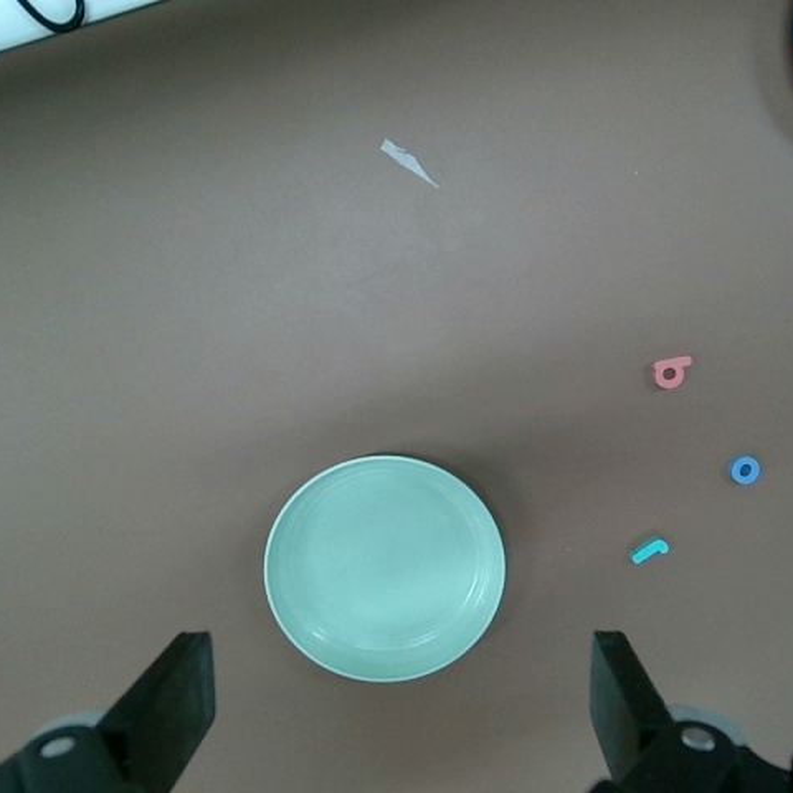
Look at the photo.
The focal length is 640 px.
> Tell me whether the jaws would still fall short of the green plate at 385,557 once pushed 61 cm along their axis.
no
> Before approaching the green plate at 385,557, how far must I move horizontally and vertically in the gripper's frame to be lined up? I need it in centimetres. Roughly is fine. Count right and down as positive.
[-4, 10]
